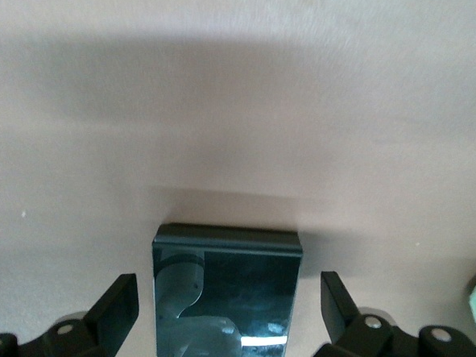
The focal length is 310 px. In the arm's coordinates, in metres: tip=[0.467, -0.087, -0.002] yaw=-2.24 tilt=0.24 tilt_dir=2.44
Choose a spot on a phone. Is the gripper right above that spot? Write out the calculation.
Phone: pixel (225, 293)
Going straight down, the gripper lands at: (229, 278)
Error right in the picture ≈ -0.002 m
Error up in the picture ≈ 0.004 m
Picture right, in the arm's axes = (cos(yaw), sin(yaw)) = (cos(-2.24), sin(-2.24)) = (-0.620, -0.784)
Picture up, in the arm's axes = (-sin(yaw), cos(yaw)) = (0.784, -0.620)
Move = error right · picture right + error up · picture up = -0.002 · (-0.620, -0.784) + 0.004 · (0.784, -0.620) = (0.004, -0.001) m
New position = tip + move = (0.467, -0.087) + (0.004, -0.001) = (0.471, -0.088) m
Length of the move = √(0.004² + (-0.001)²) = 0.004 m
Lined up (within 0.02 m)? 0.004 < 0.02, so yes
